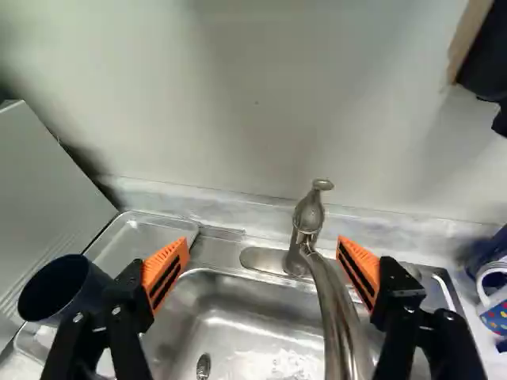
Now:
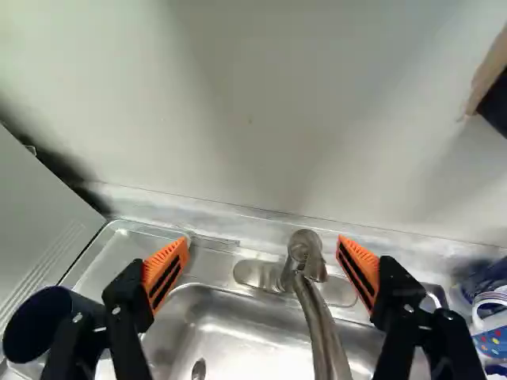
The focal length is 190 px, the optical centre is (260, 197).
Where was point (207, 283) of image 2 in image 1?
[214, 269]
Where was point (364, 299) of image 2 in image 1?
on the gripper
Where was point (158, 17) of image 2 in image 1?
[181, 12]
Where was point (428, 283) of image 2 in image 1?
[432, 266]
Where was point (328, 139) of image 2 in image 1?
[326, 117]
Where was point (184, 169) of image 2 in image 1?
[195, 157]
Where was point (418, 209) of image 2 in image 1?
[415, 186]
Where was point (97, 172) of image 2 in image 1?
[114, 166]
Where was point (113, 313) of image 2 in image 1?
on the gripper
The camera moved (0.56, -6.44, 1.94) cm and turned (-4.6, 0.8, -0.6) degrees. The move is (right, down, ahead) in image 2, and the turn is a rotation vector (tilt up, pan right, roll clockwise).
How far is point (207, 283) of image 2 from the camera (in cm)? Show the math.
Match in image 1: (214, 269)
Lens distortion: small
Corrected for the turn = (214, 269) rotated by (4.6, -0.8, 0.6) degrees = (212, 252)
Parallax in y = 252 - 283 = -31 px
Pixels from centre = 252 - 197 = 55 px
Depth = (focal length × move down - pixels from centre × move ahead) / parallax = (190 × (-6.44) - 55 × 1.94) / (-31) = (-1223.6 - 106.7) / (-31) = -1330.3 / (-31) = 42.9 cm
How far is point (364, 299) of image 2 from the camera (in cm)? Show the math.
Match in image 1: it moves with the camera, so can't triangulate
Depth ≈ 13.4 cm
